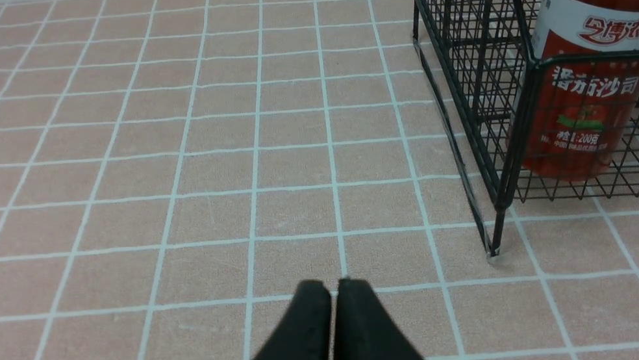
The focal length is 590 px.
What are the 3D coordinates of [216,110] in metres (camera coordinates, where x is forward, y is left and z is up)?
(0.412, 0.072, 0.049)

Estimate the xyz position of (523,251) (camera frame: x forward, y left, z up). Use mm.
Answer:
(300, -104, -37)

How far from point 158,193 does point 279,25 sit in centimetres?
21.8

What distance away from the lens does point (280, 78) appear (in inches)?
17.30

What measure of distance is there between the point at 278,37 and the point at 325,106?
11.0 cm

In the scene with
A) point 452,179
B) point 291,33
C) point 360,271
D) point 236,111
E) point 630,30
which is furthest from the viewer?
point 291,33

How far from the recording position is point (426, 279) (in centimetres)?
29.0

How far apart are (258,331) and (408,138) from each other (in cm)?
16.7

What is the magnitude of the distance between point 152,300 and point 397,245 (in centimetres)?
12.7

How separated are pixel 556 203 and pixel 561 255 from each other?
39 mm

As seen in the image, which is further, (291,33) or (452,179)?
(291,33)

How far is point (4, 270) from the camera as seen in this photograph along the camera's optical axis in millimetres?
308

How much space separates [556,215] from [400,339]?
10.04 inches

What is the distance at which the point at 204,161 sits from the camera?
1.210 ft

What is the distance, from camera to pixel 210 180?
35.4cm

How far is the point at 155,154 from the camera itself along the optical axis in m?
0.38

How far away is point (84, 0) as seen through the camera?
557 mm

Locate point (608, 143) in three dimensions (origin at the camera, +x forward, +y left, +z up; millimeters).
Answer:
(302, -148, 19)

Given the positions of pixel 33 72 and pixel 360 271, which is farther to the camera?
pixel 33 72

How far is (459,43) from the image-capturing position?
38.3 centimetres

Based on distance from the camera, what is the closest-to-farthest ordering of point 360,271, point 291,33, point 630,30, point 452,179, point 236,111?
point 630,30 < point 360,271 < point 452,179 < point 236,111 < point 291,33

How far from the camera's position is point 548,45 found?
10.52 inches

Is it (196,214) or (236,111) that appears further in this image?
(236,111)
